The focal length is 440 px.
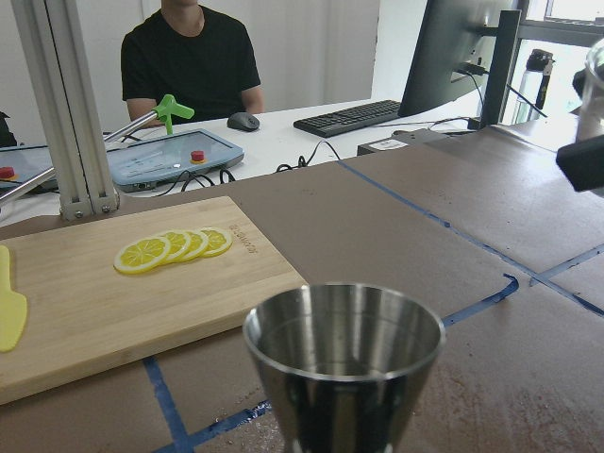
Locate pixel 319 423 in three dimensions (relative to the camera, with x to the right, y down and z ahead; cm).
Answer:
(0.4, 4.6, 10.3)

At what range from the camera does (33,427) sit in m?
0.307

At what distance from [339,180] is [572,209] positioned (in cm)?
34.0

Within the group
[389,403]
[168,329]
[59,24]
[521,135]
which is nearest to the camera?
[389,403]

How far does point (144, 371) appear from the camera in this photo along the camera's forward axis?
0.354 meters

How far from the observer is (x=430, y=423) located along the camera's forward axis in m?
0.317

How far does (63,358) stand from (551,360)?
0.400 m

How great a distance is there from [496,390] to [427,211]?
0.307 m

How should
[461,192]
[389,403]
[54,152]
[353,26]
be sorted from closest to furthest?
1. [389,403]
2. [54,152]
3. [461,192]
4. [353,26]

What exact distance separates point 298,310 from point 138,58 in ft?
4.985

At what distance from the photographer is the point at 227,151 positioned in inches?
40.11

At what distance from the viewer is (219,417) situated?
12.50 inches

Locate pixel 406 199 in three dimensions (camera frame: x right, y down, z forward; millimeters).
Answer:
(153, -43, 645)

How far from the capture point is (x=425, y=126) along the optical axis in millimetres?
1325

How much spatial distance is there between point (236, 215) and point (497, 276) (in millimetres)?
314

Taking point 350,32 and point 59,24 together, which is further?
point 350,32

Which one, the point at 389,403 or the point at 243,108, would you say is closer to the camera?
the point at 389,403

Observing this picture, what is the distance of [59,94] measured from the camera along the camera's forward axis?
19.40 inches

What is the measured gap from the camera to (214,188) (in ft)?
2.177

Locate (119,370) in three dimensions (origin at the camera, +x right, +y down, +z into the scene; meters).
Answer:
(-0.148, 0.114, 0.354)

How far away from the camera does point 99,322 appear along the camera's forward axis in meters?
0.378

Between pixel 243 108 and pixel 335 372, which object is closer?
pixel 335 372

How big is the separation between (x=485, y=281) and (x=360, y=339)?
0.372 meters
